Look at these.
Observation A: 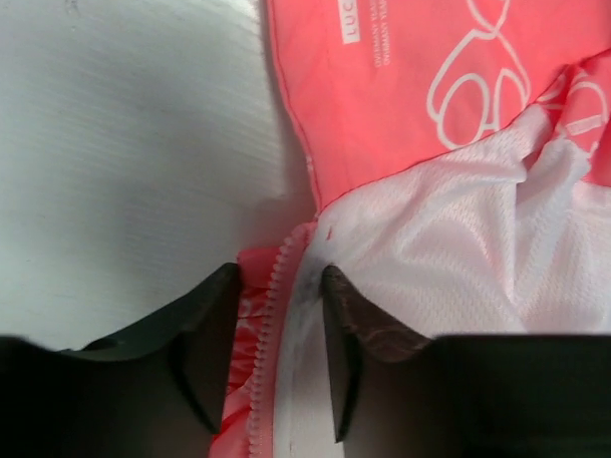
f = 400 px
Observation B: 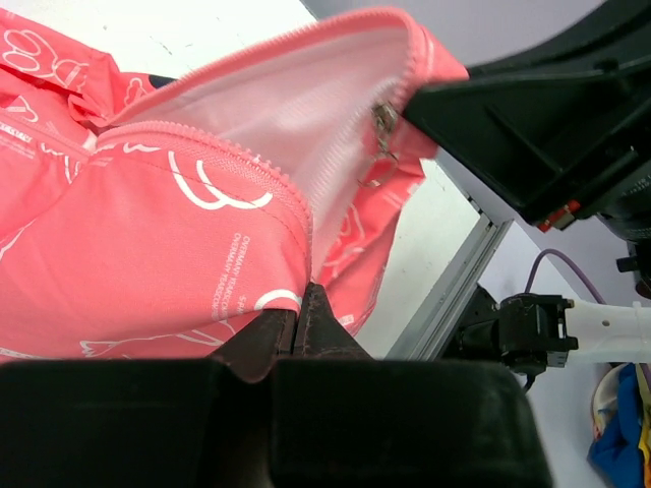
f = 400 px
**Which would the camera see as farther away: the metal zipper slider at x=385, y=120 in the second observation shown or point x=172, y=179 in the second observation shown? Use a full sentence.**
Of the metal zipper slider at x=385, y=120 in the second observation shown and point x=172, y=179 in the second observation shown, the one farther from the camera is the metal zipper slider at x=385, y=120 in the second observation shown.

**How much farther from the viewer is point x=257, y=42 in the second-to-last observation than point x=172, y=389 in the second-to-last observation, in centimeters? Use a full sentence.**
Depth-wise, point x=257, y=42 in the second-to-last observation exceeds point x=172, y=389 in the second-to-last observation by 5.2 cm.

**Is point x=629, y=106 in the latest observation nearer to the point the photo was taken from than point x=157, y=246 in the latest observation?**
No.

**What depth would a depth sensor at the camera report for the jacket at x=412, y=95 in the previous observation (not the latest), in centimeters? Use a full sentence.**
Measured from the camera, the jacket at x=412, y=95 in the previous observation (not the latest) is 14.2 cm away.

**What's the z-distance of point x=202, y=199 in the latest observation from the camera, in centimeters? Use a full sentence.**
Point x=202, y=199 in the latest observation is at a depth of 13.2 cm.

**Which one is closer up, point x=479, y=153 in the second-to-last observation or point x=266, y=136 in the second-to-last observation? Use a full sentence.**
Of point x=266, y=136 in the second-to-last observation and point x=479, y=153 in the second-to-last observation, the one nearer the lens is point x=266, y=136 in the second-to-last observation.

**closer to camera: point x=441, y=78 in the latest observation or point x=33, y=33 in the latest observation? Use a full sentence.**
Out of point x=441, y=78 in the latest observation and point x=33, y=33 in the latest observation, closest to the camera is point x=441, y=78 in the latest observation.

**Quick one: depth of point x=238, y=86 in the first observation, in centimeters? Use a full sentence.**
Point x=238, y=86 in the first observation sits 12.7 cm from the camera.

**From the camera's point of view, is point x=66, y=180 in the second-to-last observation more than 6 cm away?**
Yes.

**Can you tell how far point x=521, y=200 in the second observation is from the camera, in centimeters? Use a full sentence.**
Point x=521, y=200 in the second observation is at a depth of 18.8 cm.

